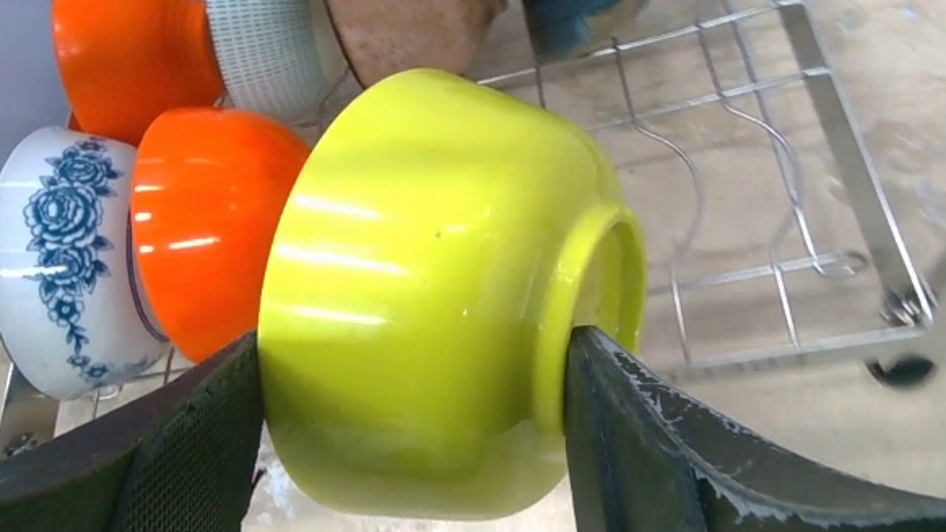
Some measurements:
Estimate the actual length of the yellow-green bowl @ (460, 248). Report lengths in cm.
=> About 9.3 centimetres.
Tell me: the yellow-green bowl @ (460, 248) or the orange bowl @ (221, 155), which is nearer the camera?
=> The yellow-green bowl is closer to the camera.
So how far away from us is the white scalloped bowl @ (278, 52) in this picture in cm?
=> 31.1 centimetres or so.
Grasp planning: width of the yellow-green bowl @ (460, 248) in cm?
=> That'd be about 5.9 centimetres.
